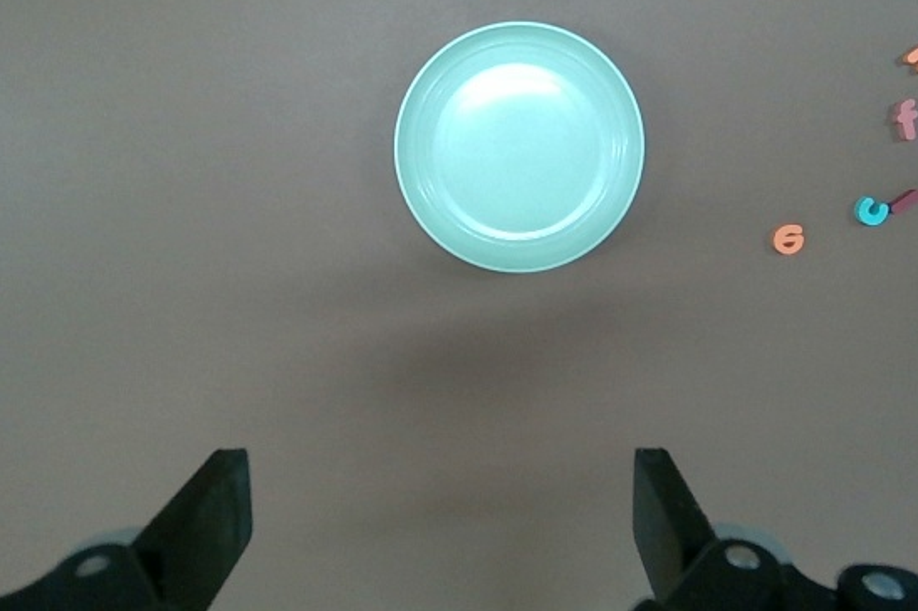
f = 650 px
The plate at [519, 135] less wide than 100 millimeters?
no

